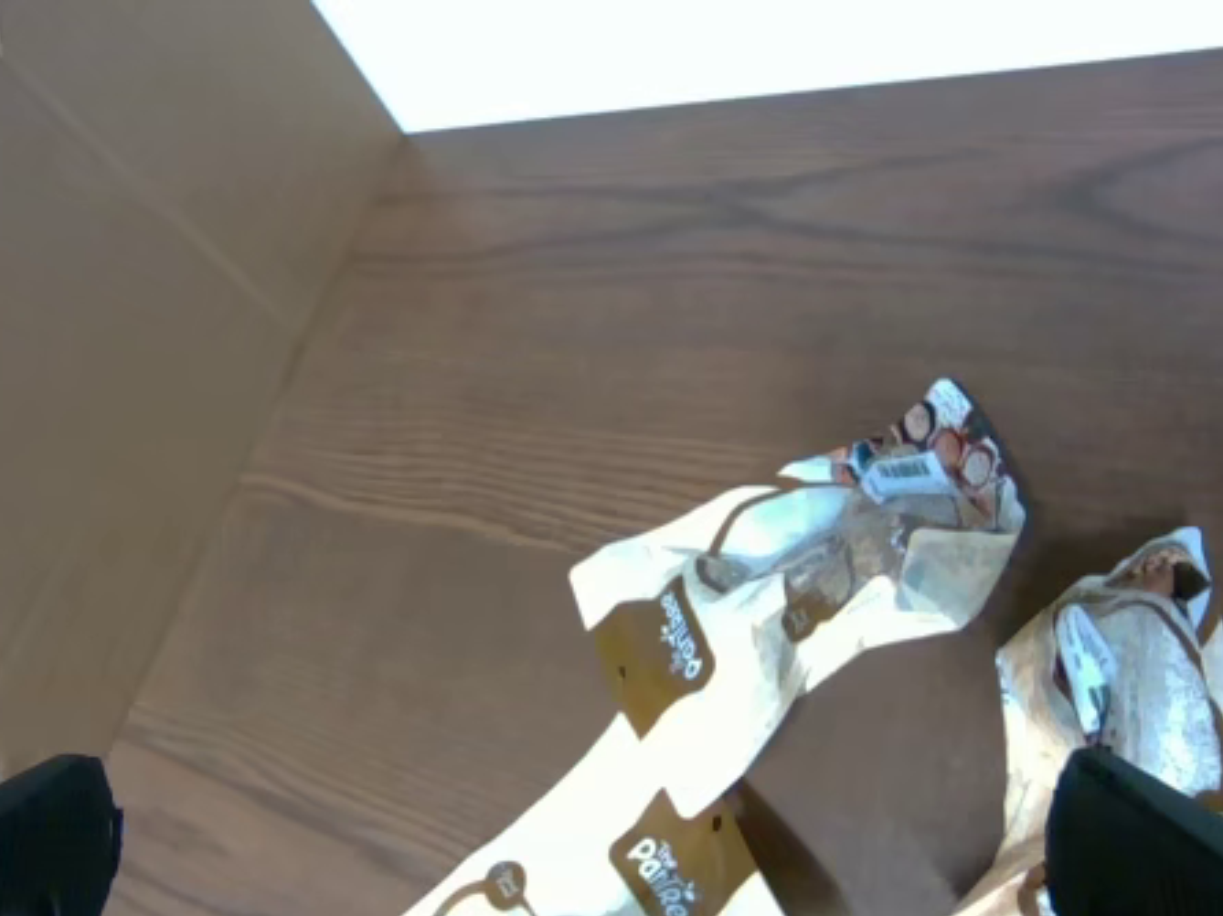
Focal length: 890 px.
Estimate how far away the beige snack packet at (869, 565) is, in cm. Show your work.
Physical size ≈ 20.7 cm
Edges: (619, 696), (1015, 490)
Size in the image = √((1015 - 619)² + (696 - 490)²) = 446 px
Depth = focal length · physical size / size in the image = 890 · 20.7 / 446 = 41.3 cm
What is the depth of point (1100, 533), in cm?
40.4
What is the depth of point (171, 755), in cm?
58.2
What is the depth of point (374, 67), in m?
0.73
